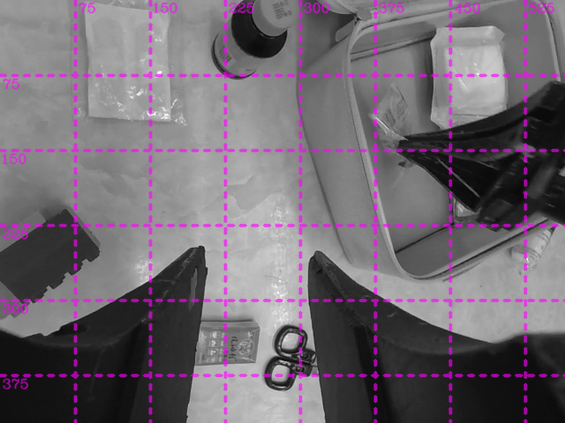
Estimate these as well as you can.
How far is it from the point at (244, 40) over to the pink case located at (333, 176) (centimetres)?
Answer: 14.1 cm
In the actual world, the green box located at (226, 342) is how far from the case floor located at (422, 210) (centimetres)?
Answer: 25.2 cm
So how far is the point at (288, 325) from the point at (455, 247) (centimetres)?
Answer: 18.0 cm
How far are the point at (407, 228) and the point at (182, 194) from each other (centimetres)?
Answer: 24.3 cm
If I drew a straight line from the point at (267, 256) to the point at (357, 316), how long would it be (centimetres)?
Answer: 28.1 cm
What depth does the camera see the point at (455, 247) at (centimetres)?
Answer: 38.2 cm
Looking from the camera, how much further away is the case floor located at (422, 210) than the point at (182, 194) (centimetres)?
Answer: 10.0 cm
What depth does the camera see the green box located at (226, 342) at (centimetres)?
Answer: 33.2 cm
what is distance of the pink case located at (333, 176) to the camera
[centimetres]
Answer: 35.2 cm
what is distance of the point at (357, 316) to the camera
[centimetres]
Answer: 8.6 cm
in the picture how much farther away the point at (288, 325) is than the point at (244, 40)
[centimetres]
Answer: 9.7 cm
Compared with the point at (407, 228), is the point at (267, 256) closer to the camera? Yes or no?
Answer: yes
